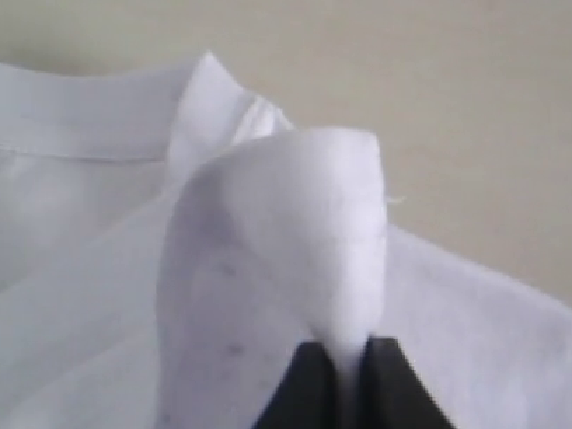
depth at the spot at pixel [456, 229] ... 7.3 in
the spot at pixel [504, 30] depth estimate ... 7.9 in
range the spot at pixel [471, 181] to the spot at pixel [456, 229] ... 0.6 in
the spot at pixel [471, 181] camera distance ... 7.5 in
